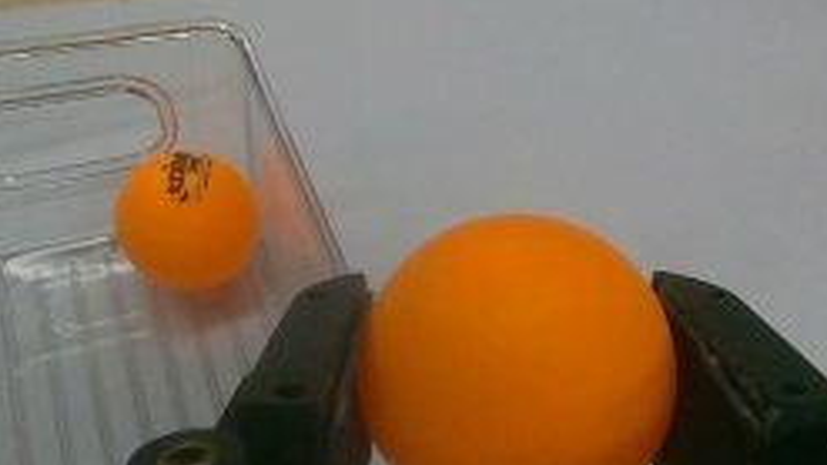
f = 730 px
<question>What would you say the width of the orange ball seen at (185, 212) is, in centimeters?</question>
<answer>3.7 centimeters</answer>
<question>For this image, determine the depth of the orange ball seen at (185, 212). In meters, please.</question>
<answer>0.193 meters</answer>
